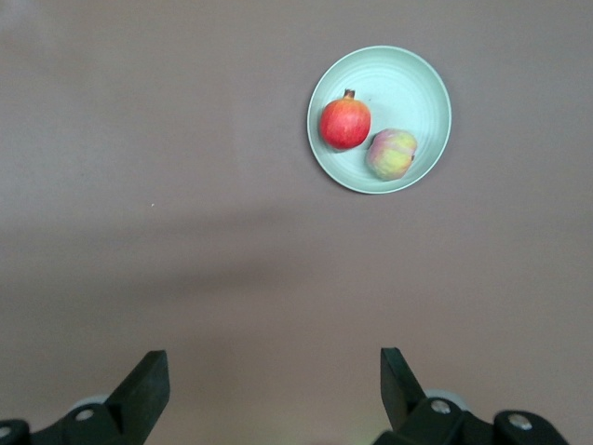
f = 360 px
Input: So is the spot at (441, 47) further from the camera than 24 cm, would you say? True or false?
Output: True
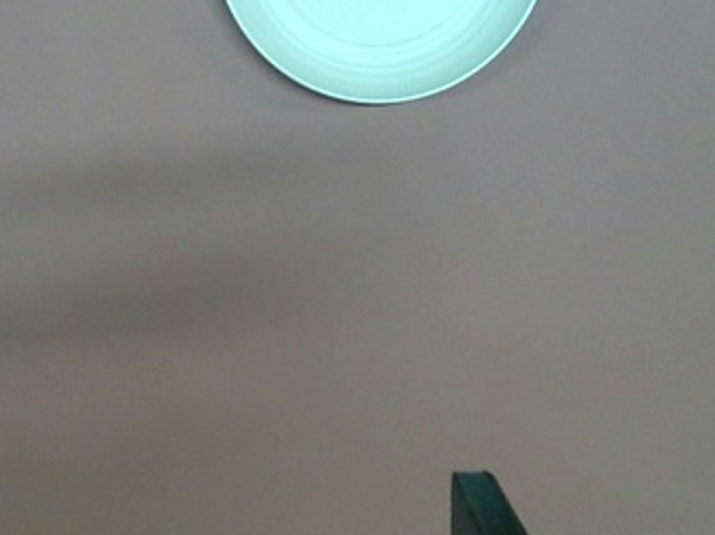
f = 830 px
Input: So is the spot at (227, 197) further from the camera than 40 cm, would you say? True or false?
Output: True
